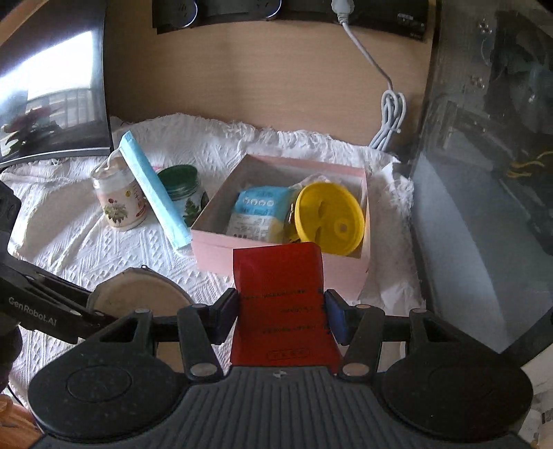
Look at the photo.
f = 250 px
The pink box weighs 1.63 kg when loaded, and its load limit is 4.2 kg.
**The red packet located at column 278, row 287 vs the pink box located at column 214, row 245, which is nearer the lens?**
the red packet

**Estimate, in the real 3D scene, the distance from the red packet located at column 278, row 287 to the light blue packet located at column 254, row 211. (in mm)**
194 mm

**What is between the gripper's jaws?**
A flat red object is between the gripper's jaws.

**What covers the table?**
A white textured cloth

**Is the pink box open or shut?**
The pink box is open at the top.

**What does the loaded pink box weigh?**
The loaded pink box weighs 1.63 kg.

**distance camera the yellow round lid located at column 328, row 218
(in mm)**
308 mm

